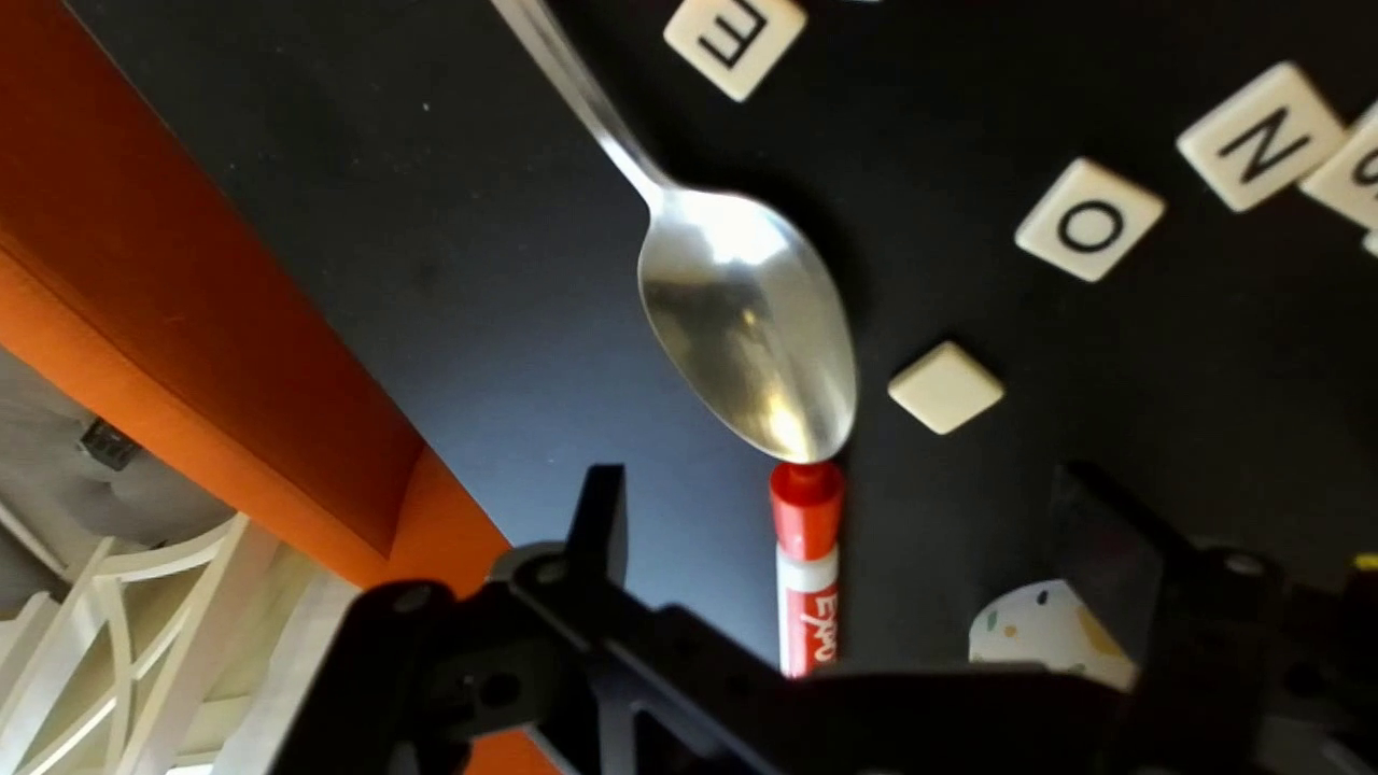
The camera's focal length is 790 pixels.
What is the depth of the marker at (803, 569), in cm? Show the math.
True size ≈ 1.6 cm
Opposite edges: (777, 571), (837, 568)
Size in pixels = √((837 - 777)² + (571 - 568)²) = 60 px
Depth = focal length · true size / size in pixels = 790 · 1.6 / 60 = 21.1 cm
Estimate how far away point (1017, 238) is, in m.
0.156
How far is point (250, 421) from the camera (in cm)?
66.4
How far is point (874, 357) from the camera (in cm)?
18.2
